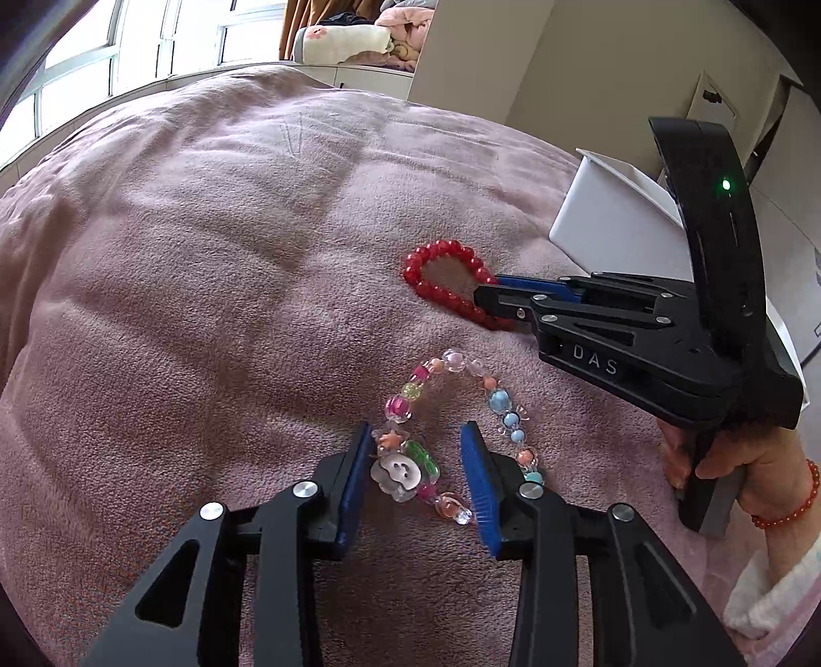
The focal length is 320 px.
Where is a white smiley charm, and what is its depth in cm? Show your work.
Position in the image: (397, 475)
Opposite edges: (376, 460), (416, 489)
Apparent size = sqrt((416 - 376)^2 + (489 - 460)^2) = 49 px
Actual size: about 1.7 cm
Depth = focal length * actual size / apparent size = 320 * 1.7 / 49 = 11.1 cm
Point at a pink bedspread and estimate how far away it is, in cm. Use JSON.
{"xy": [209, 309], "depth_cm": 11.0}
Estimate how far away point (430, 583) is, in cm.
8.4
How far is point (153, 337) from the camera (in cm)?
9.4
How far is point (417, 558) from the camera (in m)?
0.088
